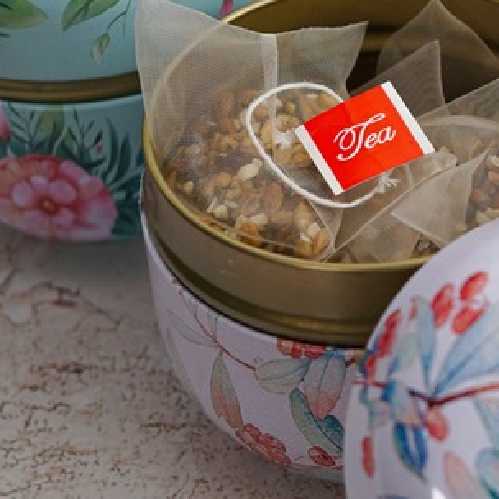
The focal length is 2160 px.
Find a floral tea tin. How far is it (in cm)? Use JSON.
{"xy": [320, 288], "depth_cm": 34.4}
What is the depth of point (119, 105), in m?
0.390
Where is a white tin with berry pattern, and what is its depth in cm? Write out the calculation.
Position in the image: (255, 378)
Endpoints: (143, 230), (340, 450)
Apparent size = √((340 - 143)² + (450 - 230)²) = 295 px
Physical size ≈ 4.9 cm
Depth = focal length · physical size / apparent size = 2160 · 4.9 / 295 = 35.9 cm
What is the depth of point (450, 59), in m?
0.394
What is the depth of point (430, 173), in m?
0.367
